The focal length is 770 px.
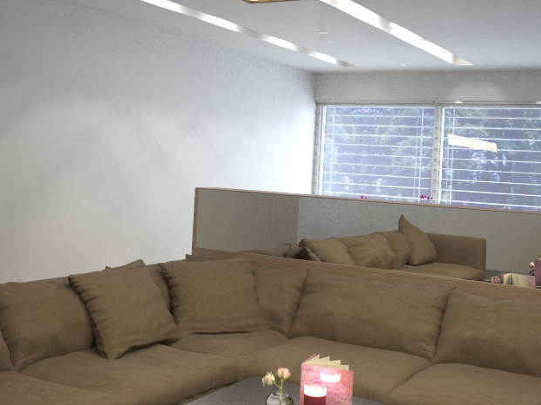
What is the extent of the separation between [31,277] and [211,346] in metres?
3.84

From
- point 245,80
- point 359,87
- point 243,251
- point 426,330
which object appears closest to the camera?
point 426,330

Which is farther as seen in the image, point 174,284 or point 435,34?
point 435,34

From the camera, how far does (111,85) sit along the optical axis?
23.9 ft

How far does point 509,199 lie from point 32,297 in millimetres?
8020

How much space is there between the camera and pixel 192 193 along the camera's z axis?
857 centimetres

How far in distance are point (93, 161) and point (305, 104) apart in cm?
433

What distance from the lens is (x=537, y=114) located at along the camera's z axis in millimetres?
9663

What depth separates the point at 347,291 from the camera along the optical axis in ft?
11.3

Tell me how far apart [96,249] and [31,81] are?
1742 mm

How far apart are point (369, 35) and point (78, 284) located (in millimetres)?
5312

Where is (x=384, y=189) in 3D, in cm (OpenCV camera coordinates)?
(158, -19, 1070)

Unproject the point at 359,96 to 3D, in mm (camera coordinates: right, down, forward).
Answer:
(1242, -1485, 10678)

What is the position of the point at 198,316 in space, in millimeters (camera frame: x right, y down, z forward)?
(-315, 498, 3412)

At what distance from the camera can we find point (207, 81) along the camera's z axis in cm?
867

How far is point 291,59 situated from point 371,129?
1.80 m

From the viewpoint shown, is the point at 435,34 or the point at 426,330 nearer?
the point at 426,330

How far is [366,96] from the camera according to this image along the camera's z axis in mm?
10619

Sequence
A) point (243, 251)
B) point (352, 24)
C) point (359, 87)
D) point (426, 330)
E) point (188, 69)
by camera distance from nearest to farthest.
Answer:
point (426, 330) → point (243, 251) → point (352, 24) → point (188, 69) → point (359, 87)

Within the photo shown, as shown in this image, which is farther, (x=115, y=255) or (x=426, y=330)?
(x=115, y=255)

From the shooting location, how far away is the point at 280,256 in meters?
3.96

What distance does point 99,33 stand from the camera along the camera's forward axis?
23.2ft

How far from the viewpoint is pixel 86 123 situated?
23.1 ft
